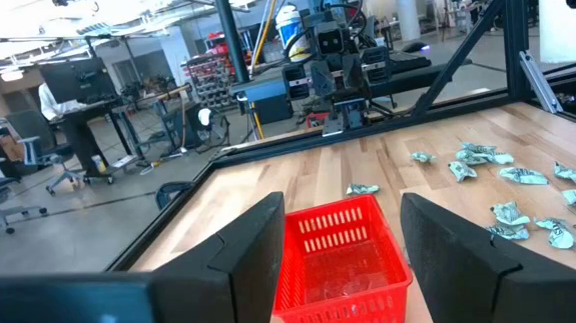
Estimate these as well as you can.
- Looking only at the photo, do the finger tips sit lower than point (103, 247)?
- no
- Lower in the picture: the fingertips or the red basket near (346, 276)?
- the red basket near (346, 276)
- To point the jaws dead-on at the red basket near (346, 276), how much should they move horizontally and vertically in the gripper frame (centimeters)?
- right: 2.5 centimeters; down: 20.0 centimeters
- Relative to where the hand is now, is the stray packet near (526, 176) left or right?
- right
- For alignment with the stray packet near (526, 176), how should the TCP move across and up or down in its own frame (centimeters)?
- right: 28.3 centimeters; down: 13.1 centimeters
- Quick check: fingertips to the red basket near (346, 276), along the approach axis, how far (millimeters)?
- 195 millimeters
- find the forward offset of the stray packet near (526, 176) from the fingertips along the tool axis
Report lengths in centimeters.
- 31.3 centimeters
